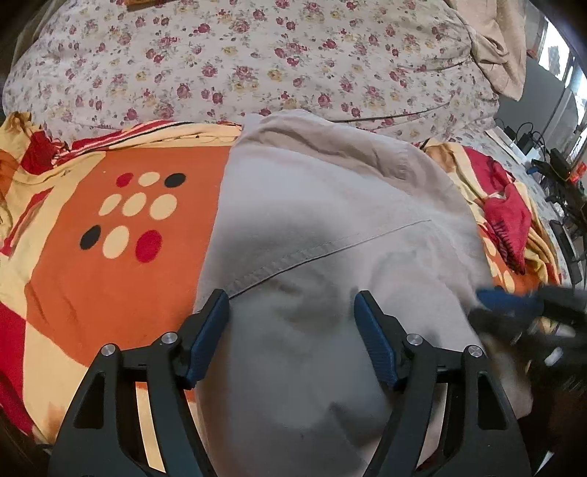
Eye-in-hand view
1. Estimate the camera's range to the grey garment located at (330,206). In inches, please. Round it.
Roughly 6 inches
2. Which sits closer to the camera, the surface at (285,364) or the surface at (170,289), in this frame?
The surface at (285,364)
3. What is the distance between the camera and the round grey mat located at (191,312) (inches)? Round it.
Not found
4. At what distance from the camera does the floral quilt located at (257,55) appear (inches)? Round it.
Roughly 12 inches
5. Less than 10 inches between the lens and the surface at (407,276)? Return a boolean.
True
